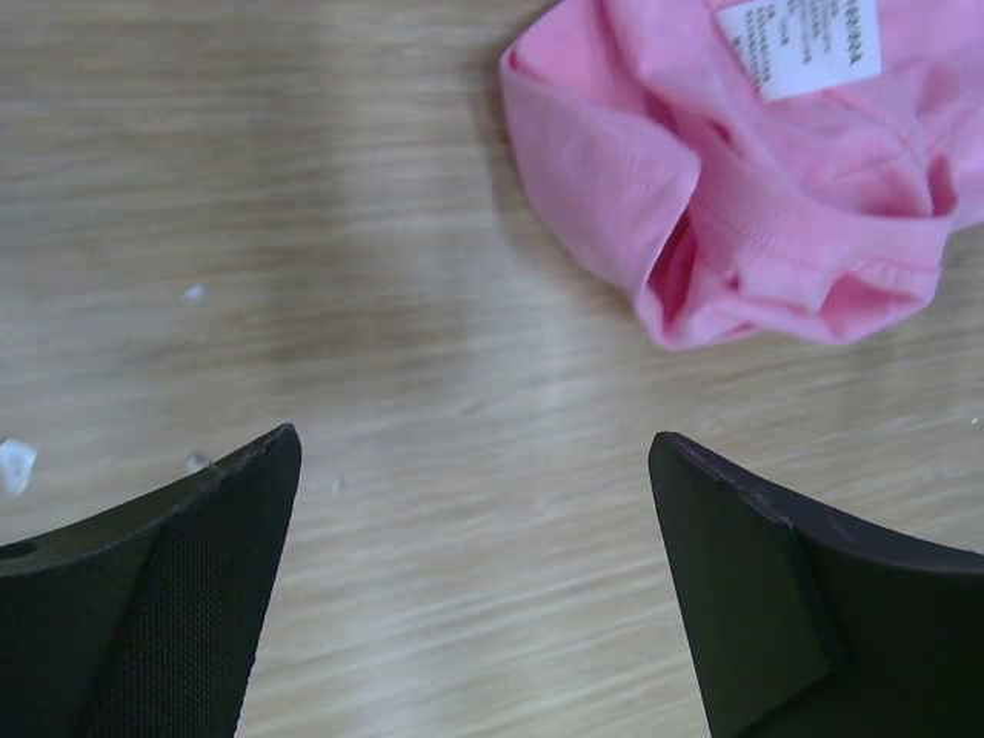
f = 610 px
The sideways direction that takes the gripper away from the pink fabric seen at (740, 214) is left.
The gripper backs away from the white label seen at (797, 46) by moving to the left.
